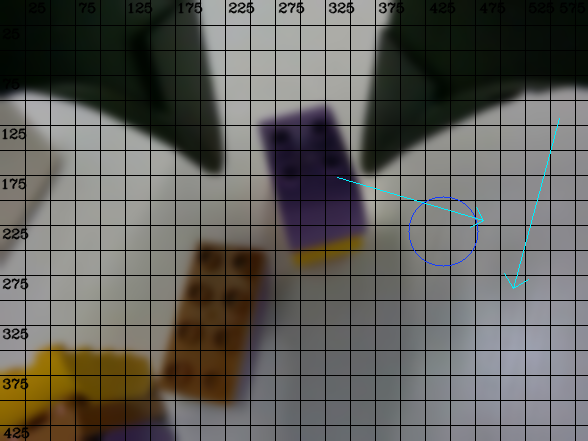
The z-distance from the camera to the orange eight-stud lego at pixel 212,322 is 148 mm.
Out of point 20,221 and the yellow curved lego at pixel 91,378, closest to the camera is the yellow curved lego at pixel 91,378.
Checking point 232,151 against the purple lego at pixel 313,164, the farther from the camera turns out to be point 232,151.
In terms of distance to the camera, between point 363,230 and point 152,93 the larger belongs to point 363,230.
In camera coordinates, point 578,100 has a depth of 198 mm.
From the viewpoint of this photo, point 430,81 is 75 mm away.
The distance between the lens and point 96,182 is 213 mm.
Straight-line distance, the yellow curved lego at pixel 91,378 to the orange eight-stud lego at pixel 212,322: 46 mm.
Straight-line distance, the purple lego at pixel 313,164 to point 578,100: 169 mm.
